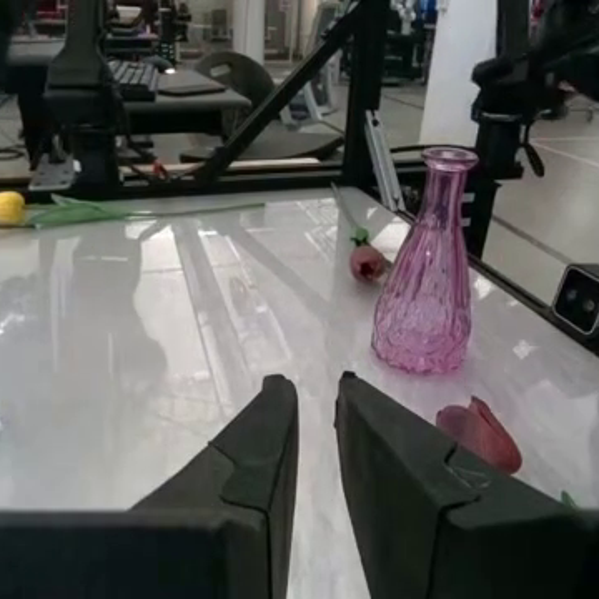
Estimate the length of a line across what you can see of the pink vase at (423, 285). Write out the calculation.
Physical size ≈ 14.9 cm
Edge pixels: (420, 372), (428, 151)
Size in pixels = √((428 - 420)² + (372 - 151)²) = 221 px
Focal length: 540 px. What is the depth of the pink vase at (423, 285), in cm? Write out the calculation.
Depth = focal length · physical size / size in pixels = 540 · 14.9 / 221 = 36.4 cm
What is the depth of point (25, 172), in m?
0.762
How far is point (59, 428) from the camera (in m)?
0.325
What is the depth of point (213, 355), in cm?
39.8
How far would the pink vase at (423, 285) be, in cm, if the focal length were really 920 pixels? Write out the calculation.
Depth = focal length · physical size / size in pixels = 920 · 14.9 / 221 = 62.0 cm
